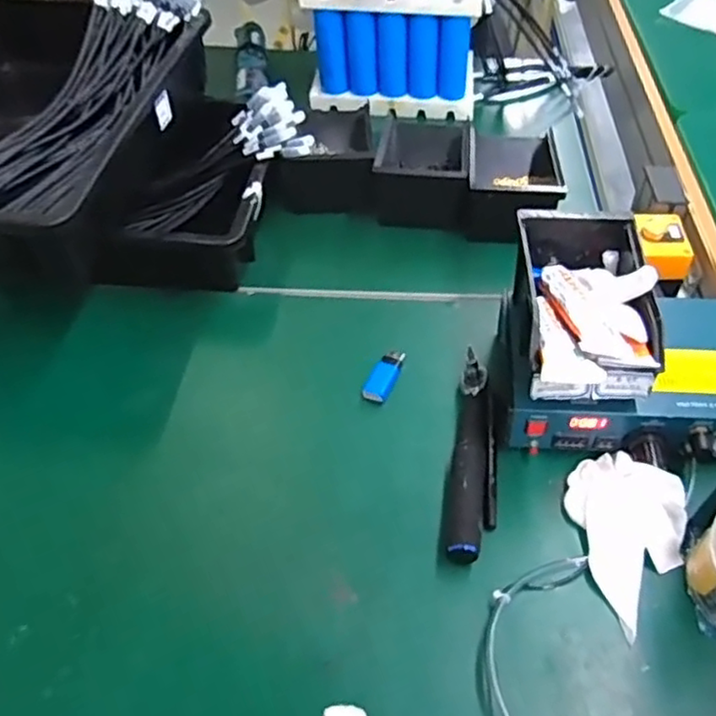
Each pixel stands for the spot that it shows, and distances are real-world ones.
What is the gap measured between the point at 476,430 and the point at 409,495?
82 mm

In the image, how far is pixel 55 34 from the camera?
956 millimetres

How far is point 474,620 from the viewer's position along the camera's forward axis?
462 millimetres

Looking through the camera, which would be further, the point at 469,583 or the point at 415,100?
the point at 415,100

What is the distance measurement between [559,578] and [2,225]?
0.52 m

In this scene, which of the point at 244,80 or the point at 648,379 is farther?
the point at 244,80

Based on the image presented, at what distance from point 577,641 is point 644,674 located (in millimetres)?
51

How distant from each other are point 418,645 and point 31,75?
0.88 meters

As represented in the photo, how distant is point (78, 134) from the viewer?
77.1cm

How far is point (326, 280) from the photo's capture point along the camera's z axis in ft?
2.42

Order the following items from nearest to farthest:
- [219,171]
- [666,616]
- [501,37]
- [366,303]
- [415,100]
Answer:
[666,616]
[366,303]
[219,171]
[415,100]
[501,37]

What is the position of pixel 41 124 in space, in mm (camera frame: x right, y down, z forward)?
(-342, -251, 797)

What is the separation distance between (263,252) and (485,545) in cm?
44.3

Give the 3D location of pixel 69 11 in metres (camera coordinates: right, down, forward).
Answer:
(-0.373, -0.450, 0.966)

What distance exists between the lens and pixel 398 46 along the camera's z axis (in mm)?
941

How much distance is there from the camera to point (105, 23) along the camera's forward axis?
32.80 inches

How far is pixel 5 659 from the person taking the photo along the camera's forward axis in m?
0.48

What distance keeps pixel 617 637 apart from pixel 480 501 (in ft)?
0.47

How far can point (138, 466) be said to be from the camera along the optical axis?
57.3cm

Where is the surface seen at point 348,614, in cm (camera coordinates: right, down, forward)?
(-0.7, 19.4, 48.3)

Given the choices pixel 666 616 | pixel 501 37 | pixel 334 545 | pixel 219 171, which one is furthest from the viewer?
pixel 501 37

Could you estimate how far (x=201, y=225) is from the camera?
76.0 cm

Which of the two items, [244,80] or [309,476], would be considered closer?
[309,476]
